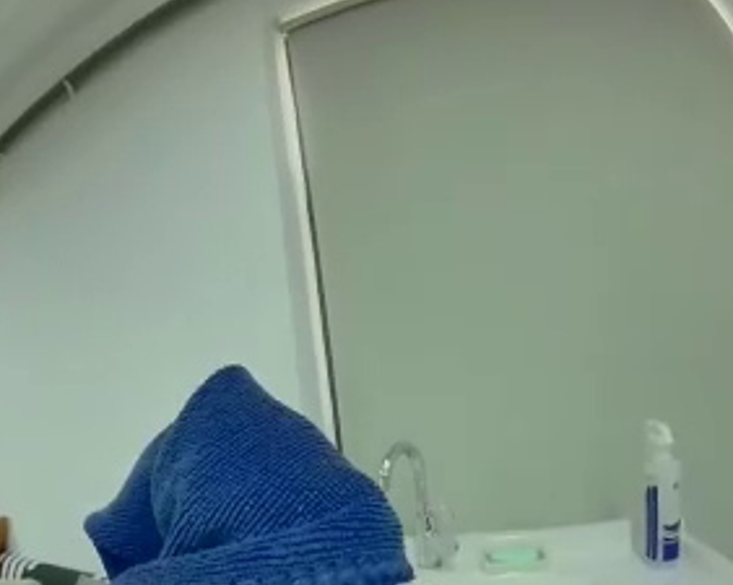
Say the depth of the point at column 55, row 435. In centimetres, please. approx. 105.8 centimetres
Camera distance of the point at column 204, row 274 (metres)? approx. 1.066 metres
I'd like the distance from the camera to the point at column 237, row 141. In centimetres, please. approx. 116.7 centimetres
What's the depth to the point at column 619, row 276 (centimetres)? approx. 92.7 centimetres
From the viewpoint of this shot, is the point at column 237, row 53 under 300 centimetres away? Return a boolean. true
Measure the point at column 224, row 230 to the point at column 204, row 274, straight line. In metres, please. approx. 0.141 metres
